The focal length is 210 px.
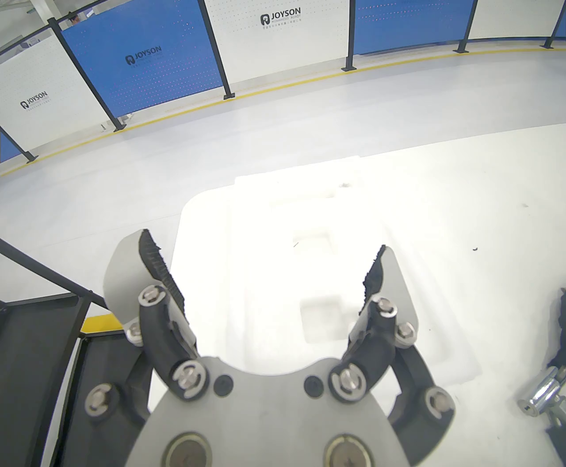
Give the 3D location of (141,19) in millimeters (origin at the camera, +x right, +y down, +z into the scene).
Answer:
(-1284, -2161, 1885)

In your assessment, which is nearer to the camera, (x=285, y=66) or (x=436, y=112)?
(x=436, y=112)

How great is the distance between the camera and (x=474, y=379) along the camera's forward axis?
0.567 ft

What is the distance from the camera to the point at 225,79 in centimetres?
230.5

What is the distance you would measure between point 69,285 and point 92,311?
0.75 m

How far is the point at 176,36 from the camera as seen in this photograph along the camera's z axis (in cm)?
202.2

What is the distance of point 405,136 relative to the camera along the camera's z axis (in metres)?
1.48

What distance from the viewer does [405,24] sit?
2.08 metres

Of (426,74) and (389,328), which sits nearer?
(389,328)

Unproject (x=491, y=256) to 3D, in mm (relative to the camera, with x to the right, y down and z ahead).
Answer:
(269, 23, 240)

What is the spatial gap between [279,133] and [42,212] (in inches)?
91.03

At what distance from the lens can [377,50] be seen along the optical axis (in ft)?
7.38

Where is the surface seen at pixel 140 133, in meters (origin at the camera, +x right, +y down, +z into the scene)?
(-1.550, -1.229, 2.438)

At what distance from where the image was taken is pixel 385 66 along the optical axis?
2292 mm

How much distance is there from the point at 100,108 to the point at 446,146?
351.0 cm

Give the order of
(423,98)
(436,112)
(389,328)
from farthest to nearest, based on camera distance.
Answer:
(423,98) > (436,112) > (389,328)

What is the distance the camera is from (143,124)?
2.59 m

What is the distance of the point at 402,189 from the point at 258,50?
2644mm

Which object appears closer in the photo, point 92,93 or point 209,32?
point 209,32

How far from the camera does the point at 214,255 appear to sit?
292 millimetres

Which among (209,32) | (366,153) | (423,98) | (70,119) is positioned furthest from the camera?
(70,119)

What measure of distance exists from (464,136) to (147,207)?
232.0cm

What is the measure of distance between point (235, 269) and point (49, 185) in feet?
10.11
